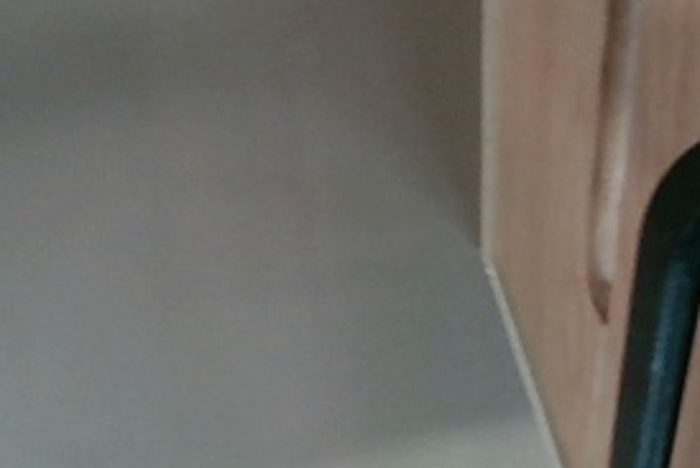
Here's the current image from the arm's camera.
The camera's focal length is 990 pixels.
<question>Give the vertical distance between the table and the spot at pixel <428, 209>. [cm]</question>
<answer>0.0</answer>
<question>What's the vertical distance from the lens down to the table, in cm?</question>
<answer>37.0</answer>
